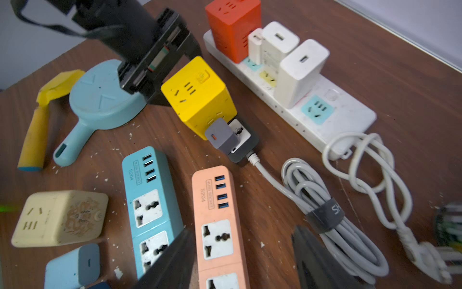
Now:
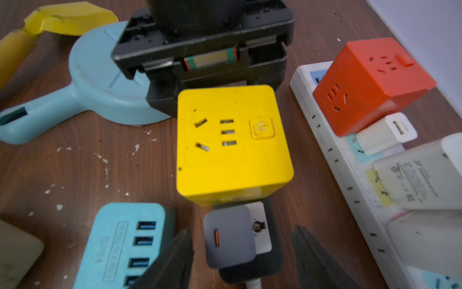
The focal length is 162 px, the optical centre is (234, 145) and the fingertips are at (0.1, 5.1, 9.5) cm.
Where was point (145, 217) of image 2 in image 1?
[145, 154]
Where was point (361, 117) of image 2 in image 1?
[234, 44]
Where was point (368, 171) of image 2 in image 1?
[260, 73]
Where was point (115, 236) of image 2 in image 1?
[134, 167]
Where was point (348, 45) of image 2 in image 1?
[206, 8]
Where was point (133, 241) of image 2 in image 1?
[143, 165]
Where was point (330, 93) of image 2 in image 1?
[218, 40]
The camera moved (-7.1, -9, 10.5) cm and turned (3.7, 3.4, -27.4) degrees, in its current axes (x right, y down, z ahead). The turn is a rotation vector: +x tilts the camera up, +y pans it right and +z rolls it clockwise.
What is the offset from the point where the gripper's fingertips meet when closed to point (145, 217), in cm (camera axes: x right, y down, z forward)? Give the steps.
In image 1: (145, 154)
Lens distortion: small
Without the rotation = (145, 154) rotated by (-3.7, -3.4, 27.4) degrees = (136, 119)
Shift in y = 119 - 217 = -98 px
Pixels from centre = 119 - 145 = -26 px
Depth = (focal length * move down - pixels from centre * move ahead) / shift = (162 * (-9) - (-26) * 10.5) / (-98) = (-1458 - (-273)) / (-98) = -1185 / (-98) = 12.1 cm
Right of the camera ≈ -6.7 cm
Down from the camera ≈ 5.1 cm
From the fingertips = (right, down, depth) - fingertips = (-6.7, 5.1, 12.1) - (0.1, 5.1, 9.5) = (-6.8, 0.0, 2.6) cm
Between the fingers? no
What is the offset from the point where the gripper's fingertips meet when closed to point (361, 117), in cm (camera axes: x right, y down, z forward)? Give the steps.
In image 1: (234, 44)
Lens distortion: small
Without the rotation = (234, 44) rotated by (-3.7, -3.4, 27.4) degrees = (267, 67)
Shift in x = 267 - 361 = -94 px
Pixels from centre = 267 - 234 = 33 px
Depth = (focal length * move right - pixels from centre * move ahead) / shift = (162 * (-7.1) - 33 * 10.5) / (-94) = (-1150.2 - 346.5) / (-94) = -1496.7 / (-94) = 15.9 cm
Right of the camera ≈ 12.4 cm
Down from the camera ≈ -2.6 cm
From the fingertips = (right, down, depth) - fingertips = (12.4, -2.6, 15.9) - (0.1, 5.1, 9.5) = (12.3, -7.7, 6.4) cm
Between the fingers? no
